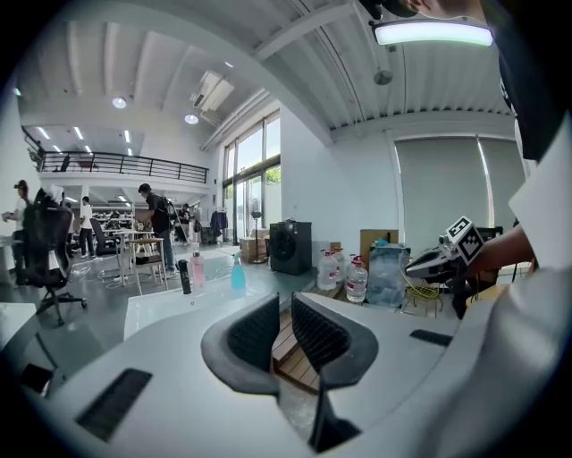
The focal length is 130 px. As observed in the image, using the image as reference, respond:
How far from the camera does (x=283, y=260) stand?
2411 millimetres

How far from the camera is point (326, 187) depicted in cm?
274.8

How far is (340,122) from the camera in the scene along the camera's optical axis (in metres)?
2.237

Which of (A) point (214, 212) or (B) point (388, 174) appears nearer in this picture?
(B) point (388, 174)

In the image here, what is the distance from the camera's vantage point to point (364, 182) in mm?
2299

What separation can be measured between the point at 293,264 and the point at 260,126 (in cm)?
524.4

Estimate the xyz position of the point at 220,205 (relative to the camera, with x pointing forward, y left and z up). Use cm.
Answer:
(603.8, 315.5, 106.8)

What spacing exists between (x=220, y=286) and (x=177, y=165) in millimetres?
7548

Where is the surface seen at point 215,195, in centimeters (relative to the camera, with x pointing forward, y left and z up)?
(600.4, 340.2, 155.4)

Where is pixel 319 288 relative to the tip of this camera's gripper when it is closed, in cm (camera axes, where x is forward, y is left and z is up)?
(184.2, -49.8, -88.3)

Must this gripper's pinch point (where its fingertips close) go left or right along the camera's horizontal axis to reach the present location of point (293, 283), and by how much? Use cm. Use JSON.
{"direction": "right", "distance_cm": 9.9}

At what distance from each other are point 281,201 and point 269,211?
0.916 metres

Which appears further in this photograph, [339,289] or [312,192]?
[312,192]

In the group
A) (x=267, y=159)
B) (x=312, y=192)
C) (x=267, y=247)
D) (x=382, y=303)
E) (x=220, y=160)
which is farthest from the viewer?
(x=220, y=160)

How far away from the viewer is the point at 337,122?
2213 millimetres

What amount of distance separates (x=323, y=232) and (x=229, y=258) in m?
2.537

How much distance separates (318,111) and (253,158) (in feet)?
11.185

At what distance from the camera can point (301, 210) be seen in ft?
10.249

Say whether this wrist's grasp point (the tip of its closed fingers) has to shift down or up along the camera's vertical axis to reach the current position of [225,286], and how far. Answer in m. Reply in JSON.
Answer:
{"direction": "down", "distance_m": 0.298}

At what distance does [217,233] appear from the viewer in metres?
5.758

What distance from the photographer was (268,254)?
3429 mm

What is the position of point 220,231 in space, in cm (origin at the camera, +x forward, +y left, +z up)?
(582.0, 302.2, -16.2)

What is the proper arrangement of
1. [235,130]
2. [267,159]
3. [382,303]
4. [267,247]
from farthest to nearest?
[235,130]
[267,159]
[267,247]
[382,303]

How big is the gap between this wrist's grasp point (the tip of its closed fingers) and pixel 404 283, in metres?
2.259

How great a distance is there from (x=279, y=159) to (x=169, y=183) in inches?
209.23

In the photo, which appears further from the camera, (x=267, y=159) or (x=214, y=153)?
(x=214, y=153)

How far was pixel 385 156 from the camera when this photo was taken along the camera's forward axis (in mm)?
2016
